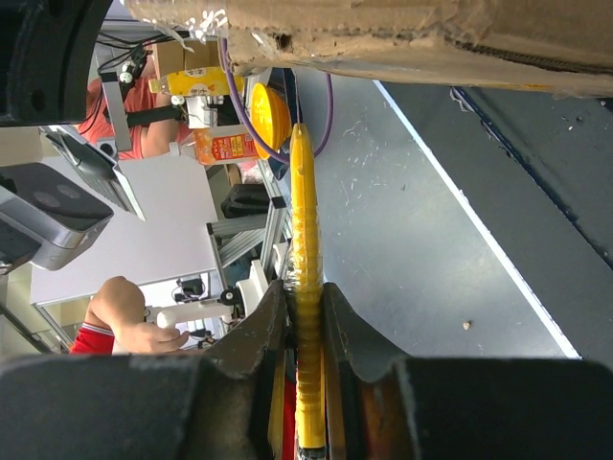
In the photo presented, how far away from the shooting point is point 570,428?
30 mm

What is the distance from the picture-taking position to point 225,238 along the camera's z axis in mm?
2425

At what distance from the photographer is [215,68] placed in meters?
0.907

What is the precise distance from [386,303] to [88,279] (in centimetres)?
201.4

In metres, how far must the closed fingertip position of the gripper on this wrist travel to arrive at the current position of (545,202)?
0.200

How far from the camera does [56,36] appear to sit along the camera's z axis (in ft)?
0.421

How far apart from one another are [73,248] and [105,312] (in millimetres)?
704

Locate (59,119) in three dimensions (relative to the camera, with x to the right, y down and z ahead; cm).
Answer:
(-9.9, -4.5, 14.7)

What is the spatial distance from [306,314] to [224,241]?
236.8 cm

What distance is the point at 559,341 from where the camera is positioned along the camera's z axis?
0.266 meters

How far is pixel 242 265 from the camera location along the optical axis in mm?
2631

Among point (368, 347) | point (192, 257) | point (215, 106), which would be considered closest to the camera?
point (368, 347)

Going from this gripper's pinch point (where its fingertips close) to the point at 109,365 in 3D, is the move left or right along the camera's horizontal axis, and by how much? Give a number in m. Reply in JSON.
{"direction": "left", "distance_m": 0.016}

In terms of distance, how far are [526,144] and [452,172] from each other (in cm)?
7.4

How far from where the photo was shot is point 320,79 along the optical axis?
0.534 m

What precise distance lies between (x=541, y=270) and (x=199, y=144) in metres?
0.666

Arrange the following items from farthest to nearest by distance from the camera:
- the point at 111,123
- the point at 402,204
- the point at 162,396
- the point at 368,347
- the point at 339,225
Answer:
the point at 111,123
the point at 339,225
the point at 402,204
the point at 368,347
the point at 162,396

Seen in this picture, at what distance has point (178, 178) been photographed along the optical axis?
2310 millimetres

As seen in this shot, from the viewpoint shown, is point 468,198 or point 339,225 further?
point 339,225

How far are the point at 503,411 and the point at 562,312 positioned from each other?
283mm

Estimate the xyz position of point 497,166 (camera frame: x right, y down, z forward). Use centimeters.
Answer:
(14.4, -5.2, 28.7)

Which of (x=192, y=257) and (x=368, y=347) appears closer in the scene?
(x=368, y=347)

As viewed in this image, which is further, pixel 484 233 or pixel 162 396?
pixel 484 233

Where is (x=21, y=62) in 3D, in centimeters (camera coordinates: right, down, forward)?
(-9.3, -5.5, 11.9)

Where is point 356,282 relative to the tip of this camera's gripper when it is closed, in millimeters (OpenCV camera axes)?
(69, 50, 394)

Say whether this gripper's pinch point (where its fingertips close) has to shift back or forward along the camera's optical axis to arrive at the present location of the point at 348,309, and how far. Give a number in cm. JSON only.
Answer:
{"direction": "back", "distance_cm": 4.3}

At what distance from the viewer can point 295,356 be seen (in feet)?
0.400
